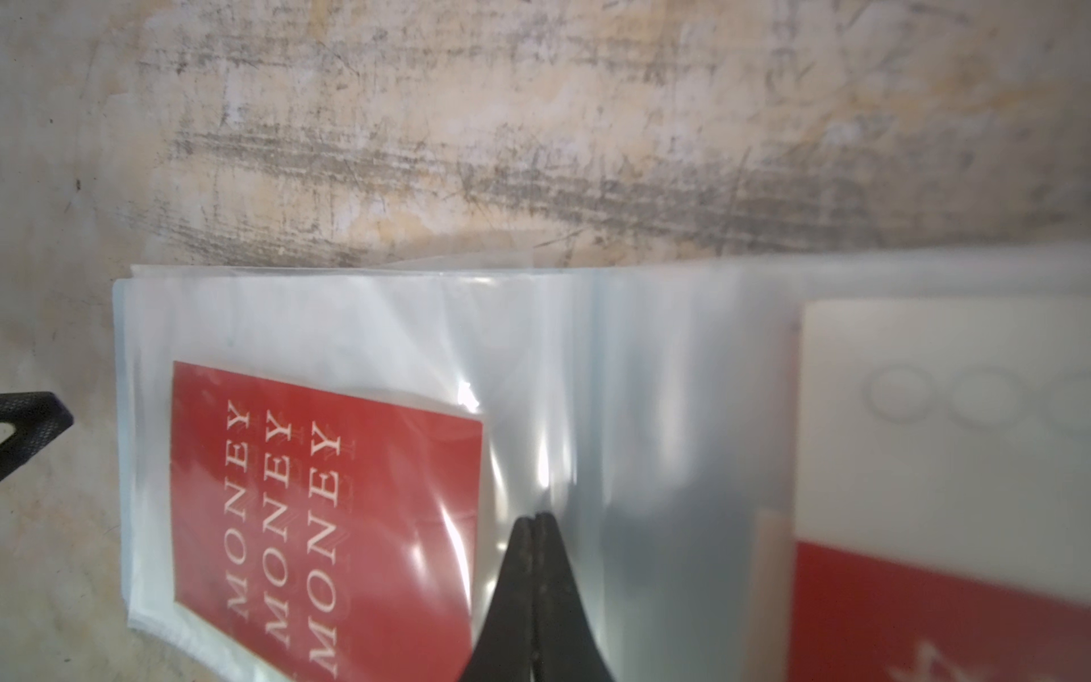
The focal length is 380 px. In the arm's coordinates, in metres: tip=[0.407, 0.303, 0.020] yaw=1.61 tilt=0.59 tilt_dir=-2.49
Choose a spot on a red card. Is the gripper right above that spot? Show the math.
Red card: pixel (324, 489)
Where the gripper would land: (548, 525)
Offset right in the picture ≈ -0.066 m
Offset up in the picture ≈ 0.006 m
Picture right, in the arm's axes = (cos(yaw), sin(yaw)) = (cos(1.61), sin(1.61)) = (-0.039, 0.999)
Picture up, in the arm's axes = (-sin(yaw), cos(yaw)) = (-0.999, -0.039)
Move = offset right × picture right + offset up × picture up = -0.066 × (-0.039, 0.999) + 0.006 × (-0.999, -0.039) = (-0.003, -0.066) m
New position = tip + move = (0.407, 0.303) + (-0.003, -0.066) = (0.404, 0.237) m
Length of the move = √((-0.003)² + (-0.066)²) = 0.066 m
Lined up (within 0.02 m)? 0.066 ≥ 0.02, so no
